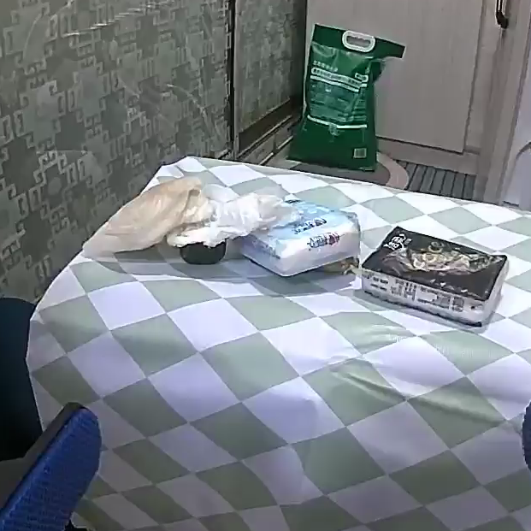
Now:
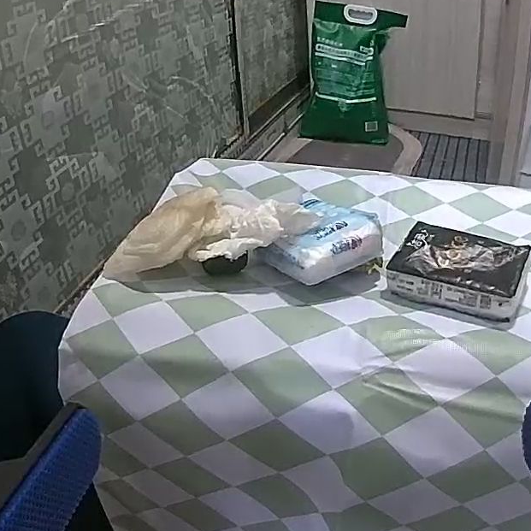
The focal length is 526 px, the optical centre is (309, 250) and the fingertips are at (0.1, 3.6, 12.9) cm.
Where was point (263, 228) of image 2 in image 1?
[242, 218]
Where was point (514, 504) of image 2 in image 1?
[478, 510]
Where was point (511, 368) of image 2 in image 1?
[481, 369]
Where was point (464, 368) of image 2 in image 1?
[433, 366]
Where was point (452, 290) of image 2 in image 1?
[426, 291]
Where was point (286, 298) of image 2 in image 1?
[260, 289]
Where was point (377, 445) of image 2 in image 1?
[340, 437]
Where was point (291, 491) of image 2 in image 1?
[250, 481]
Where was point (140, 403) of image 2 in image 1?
[106, 379]
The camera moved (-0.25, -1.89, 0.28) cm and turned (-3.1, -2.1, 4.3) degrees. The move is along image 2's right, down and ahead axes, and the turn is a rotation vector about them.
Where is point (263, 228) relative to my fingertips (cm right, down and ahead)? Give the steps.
In image 1: (242, 218)
Lens distortion: small
Corrected for the turn = (242, 218) rotated by (3.1, 2.1, -4.3) degrees = (258, 194)
Disparity in y = 194 − 228 = -34 px
Pixels from centre = 194 − 250 = -56 px
Depth = (focal length × move down − pixels from centre × move ahead) / disparity = (526 × (-1.89) − (-56) × 0.28) / (-34) = (-994.14 − (-15.68)) / (-34) = -978.46 / (-34) = 28.8 cm
Right of the camera = (x − centre x) × depth / focal length = (263 − 309) × 28.8 / 526 = -2.5 cm
Down from the camera = (y − centre y) × depth / focal length = (228 − 250) × 28.8 / 526 = -1.2 cm
Offset = (right, down, depth) − fingertips = (-2.5, -1.2, 28.8) − (0.1, 3.6, 12.9) = (-2.6, -4.8, 15.9) cm
Would the fingertips close on that exact spot? no
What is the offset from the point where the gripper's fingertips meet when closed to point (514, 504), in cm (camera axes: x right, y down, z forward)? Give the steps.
In image 1: (478, 510)
Lens distortion: too large to triangulate
Depth ≈ 23.5 cm
Right of the camera ≈ 10.6 cm
Down from the camera ≈ 13.2 cm
Offset = (right, down, depth) − fingertips = (10.6, 13.2, 23.5) − (0.1, 3.6, 12.9) = (10.5, 9.6, 10.6) cm
Would the fingertips close on that exact spot? no
